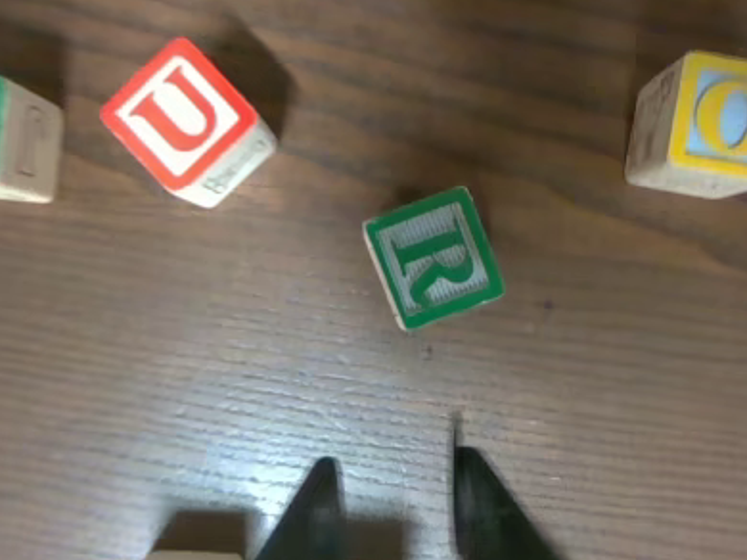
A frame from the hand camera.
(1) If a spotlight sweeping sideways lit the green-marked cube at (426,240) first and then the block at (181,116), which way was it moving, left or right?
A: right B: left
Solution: B: left
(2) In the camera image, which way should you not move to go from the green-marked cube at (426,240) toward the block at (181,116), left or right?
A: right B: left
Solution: A: right
